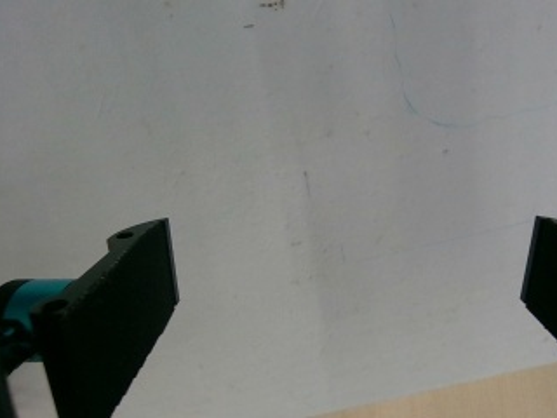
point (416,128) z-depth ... 21 centimetres
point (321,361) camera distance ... 26 centimetres
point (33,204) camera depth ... 23 centimetres
